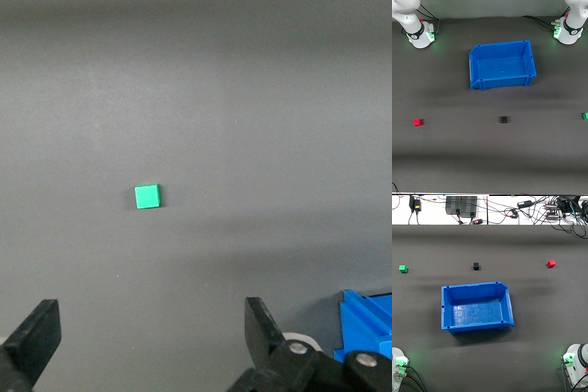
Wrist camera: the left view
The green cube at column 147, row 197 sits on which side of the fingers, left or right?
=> left
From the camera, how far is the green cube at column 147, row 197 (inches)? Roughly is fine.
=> about 21 in
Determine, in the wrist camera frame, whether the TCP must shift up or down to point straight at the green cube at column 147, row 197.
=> up
